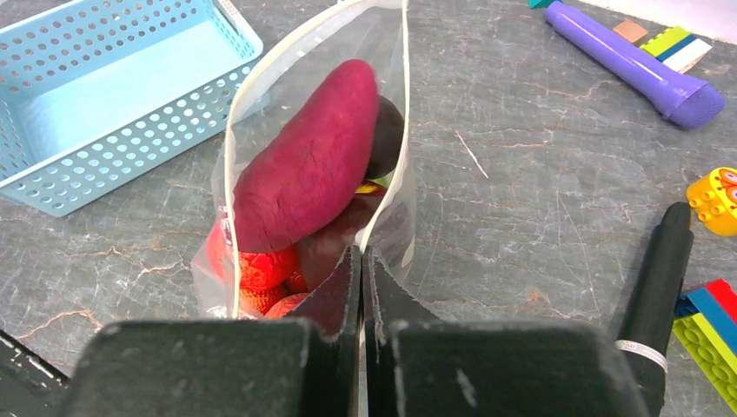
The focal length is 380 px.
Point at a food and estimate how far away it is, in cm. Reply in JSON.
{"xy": [315, 155], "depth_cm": 18.7}
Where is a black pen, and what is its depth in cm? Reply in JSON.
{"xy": [643, 338], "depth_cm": 30.7}
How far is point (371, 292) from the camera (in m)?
0.097
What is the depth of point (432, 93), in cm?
46.3
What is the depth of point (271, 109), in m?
0.199
